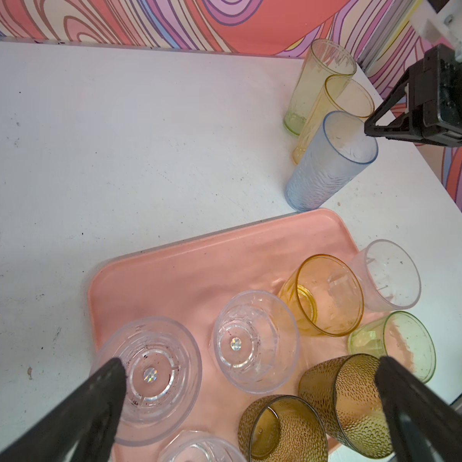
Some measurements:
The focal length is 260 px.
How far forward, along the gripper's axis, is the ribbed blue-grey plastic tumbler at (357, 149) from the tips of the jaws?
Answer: Around 32.2 cm forward.
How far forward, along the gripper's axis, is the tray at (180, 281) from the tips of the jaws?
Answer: Around 19.9 cm forward.
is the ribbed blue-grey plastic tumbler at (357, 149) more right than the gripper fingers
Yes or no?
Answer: Yes.
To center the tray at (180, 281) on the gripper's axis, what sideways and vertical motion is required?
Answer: It's 8.7 cm left and 11.7 cm down in the gripper's frame.
